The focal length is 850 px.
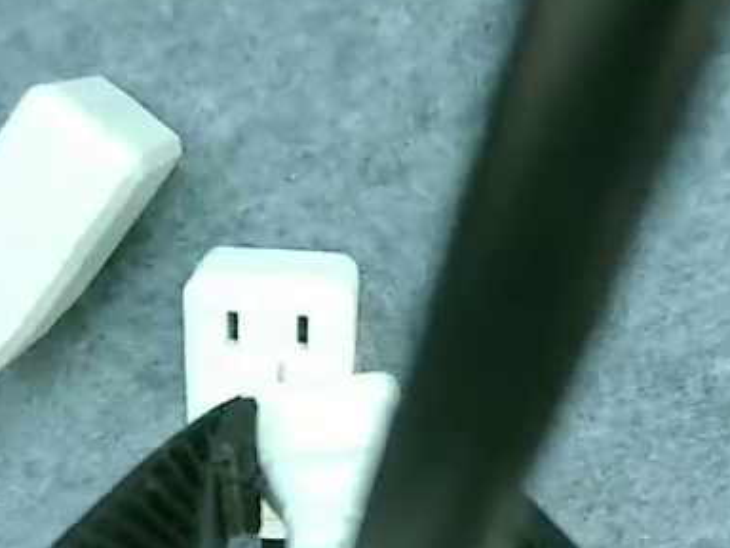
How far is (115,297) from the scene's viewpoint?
167 millimetres

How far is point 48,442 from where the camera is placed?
0.176 metres

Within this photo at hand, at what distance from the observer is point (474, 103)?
0.155 m

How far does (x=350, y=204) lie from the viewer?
16.1 cm

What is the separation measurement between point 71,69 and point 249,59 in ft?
0.105

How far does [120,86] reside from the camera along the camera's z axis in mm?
155

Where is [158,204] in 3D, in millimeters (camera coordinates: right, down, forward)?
(-39, -13, 161)

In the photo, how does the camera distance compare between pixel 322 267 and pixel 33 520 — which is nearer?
pixel 322 267

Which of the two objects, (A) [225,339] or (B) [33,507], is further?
(B) [33,507]

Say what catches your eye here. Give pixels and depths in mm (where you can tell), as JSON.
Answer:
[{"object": "blurred black cable", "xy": [546, 206]}, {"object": "white outlet socket", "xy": [270, 318], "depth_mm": 147}, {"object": "white plug", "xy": [316, 470]}]

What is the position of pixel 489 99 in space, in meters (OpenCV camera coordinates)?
(0.022, -0.031, 0.154)

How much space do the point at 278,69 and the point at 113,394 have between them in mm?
73

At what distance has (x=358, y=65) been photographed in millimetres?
154

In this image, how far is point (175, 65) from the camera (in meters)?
0.154

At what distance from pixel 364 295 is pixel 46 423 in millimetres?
70

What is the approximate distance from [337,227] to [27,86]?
6.1 cm

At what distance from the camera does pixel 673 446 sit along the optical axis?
176mm
